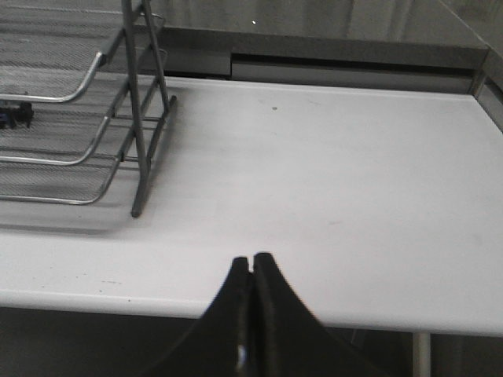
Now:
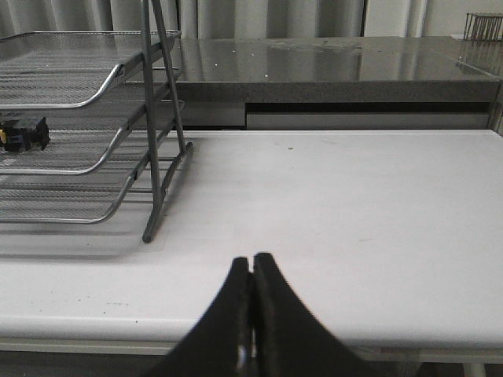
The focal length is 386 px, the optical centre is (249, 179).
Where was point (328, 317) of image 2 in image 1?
hidden
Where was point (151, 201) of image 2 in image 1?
[137, 169]
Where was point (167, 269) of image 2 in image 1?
[155, 247]
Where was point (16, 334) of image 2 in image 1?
[21, 307]
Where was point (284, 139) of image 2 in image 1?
[268, 95]
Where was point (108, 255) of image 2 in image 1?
[100, 230]
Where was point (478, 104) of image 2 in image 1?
[463, 68]
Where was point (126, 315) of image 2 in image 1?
[120, 294]
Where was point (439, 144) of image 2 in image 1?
[419, 109]
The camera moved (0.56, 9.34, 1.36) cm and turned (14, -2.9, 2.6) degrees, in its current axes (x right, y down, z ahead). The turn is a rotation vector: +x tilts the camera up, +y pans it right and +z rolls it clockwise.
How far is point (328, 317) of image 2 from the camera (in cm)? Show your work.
Match in image 1: hidden, so can't triangulate
Depth: about 34.0 cm
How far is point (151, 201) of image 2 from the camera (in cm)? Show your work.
Match in image 1: (137, 169)
Lens distortion: small
Corrected for the turn = (137, 169) rotated by (-14, 2.9, -2.6) degrees = (157, 269)
Disparity in y = 269 - 201 = 68 px
Pixels from centre = 269 - 179 = 90 px
Depth = (focal length * move down - pixels from centre * move ahead) / disparity = (386 * 9.34 - 90 * 1.36) / 68 = (3605.24 - 122.4) / 68 = 3482.84 / 68 = 51.2 cm
